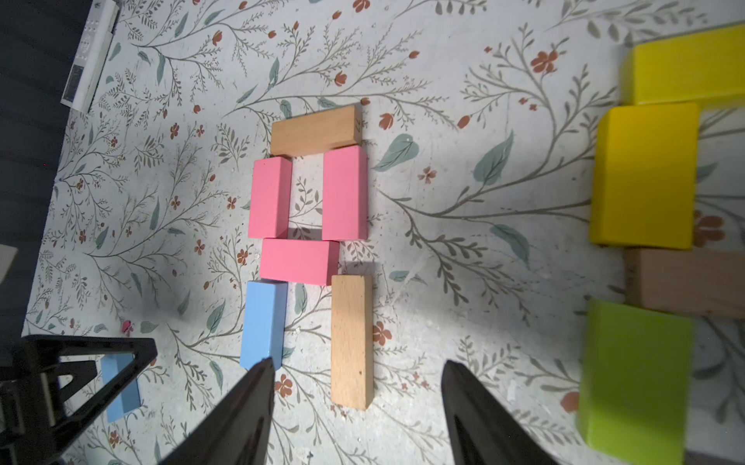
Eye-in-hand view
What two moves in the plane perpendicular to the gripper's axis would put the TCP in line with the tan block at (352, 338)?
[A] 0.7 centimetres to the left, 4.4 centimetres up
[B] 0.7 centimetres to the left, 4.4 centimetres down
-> B
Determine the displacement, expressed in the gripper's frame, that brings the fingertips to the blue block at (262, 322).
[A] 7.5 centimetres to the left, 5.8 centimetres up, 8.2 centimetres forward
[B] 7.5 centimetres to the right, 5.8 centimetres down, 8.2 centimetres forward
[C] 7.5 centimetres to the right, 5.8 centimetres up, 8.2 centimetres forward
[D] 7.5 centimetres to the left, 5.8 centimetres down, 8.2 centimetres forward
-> D
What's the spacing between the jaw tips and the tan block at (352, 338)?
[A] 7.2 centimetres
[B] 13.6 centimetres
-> A
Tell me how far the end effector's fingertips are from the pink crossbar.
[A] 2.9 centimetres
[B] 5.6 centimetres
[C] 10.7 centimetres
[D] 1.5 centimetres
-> C
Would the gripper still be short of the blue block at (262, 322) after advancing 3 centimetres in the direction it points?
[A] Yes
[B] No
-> A
